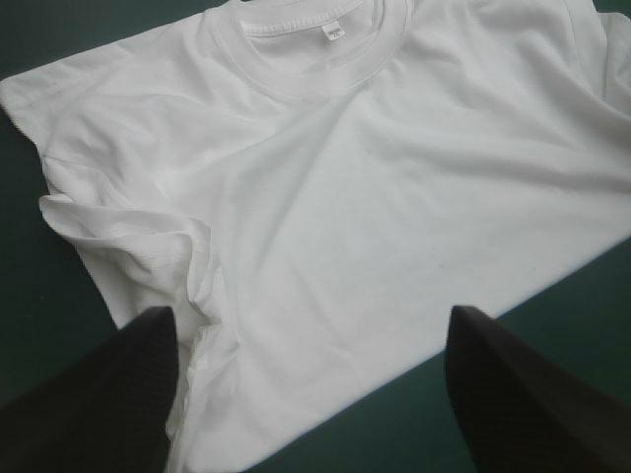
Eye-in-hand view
Query: Depth of the surface at [590, 284] from the viewer?
[A] 18.1cm [B] 27.3cm [C] 12.0cm [D] 41.3cm
Result: [D] 41.3cm
Query: Depth reading at the surface at [561, 345]?
[A] 26.2cm [B] 17.4cm [C] 11.6cm [D] 39.4cm
Result: [D] 39.4cm
Query: Please tell me the depth of the surface at [485, 98] as seen from the camera.
[A] 87.1cm [B] 43.3cm
Result: [B] 43.3cm
Query: Tell me the distance from the viewpoint to the surface at [191, 453].
[A] 13.9cm [B] 29.9cm
Result: [B] 29.9cm
Query: At what distance from the camera does the surface at [336, 395] appear?
[A] 34.6cm [B] 64.0cm
Result: [A] 34.6cm
